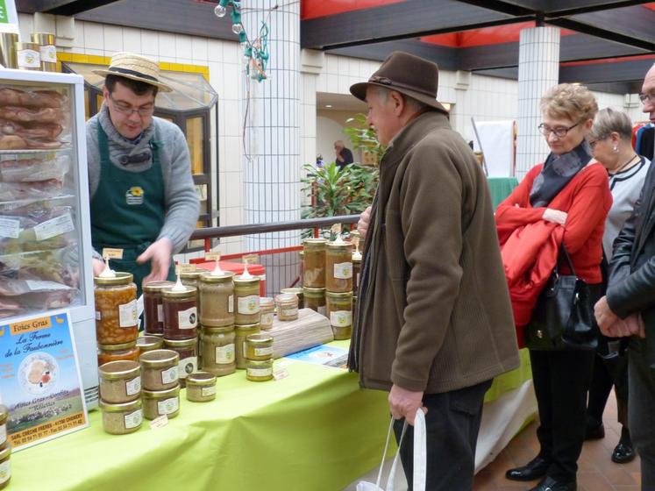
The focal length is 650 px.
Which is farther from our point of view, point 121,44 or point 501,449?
point 121,44

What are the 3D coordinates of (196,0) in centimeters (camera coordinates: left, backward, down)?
(153, -764, -288)

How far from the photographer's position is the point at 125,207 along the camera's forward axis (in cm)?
253

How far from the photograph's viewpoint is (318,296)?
2783mm

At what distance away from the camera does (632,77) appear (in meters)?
11.4

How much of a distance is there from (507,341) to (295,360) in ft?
2.73

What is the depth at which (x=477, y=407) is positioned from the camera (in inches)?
76.5

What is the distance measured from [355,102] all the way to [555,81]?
4.32 meters

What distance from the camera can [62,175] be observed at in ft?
6.18

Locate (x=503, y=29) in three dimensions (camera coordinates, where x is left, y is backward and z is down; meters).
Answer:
(-2.71, -10.00, -3.32)

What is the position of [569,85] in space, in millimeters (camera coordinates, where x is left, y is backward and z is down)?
(-1044, -2811, -690)

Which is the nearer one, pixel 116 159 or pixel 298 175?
pixel 116 159

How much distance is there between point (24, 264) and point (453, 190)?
120 cm

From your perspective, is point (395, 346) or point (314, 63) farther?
point (314, 63)

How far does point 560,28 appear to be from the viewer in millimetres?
8766

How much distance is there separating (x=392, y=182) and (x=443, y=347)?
0.49 metres

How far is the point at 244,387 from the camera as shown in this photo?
2133 mm

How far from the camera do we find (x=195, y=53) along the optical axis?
7785 millimetres

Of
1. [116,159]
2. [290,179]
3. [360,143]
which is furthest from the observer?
[360,143]

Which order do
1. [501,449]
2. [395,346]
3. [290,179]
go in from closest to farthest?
1. [395,346]
2. [501,449]
3. [290,179]

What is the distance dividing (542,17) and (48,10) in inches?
203

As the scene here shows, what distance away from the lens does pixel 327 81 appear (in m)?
9.40

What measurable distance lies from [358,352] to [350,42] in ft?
21.9
